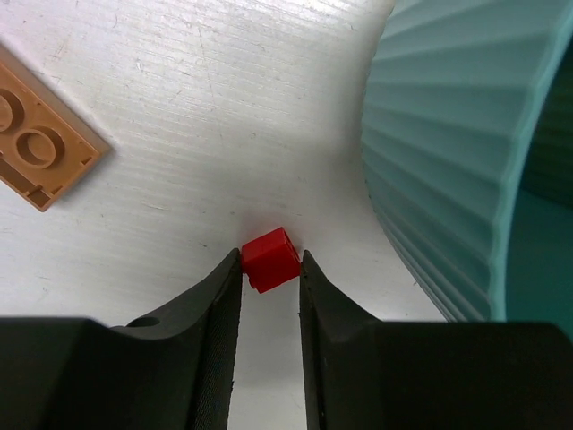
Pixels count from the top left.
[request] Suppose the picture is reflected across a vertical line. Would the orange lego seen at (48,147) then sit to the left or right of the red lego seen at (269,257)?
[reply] Right.
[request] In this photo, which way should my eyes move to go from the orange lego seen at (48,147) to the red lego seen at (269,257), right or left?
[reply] Right.
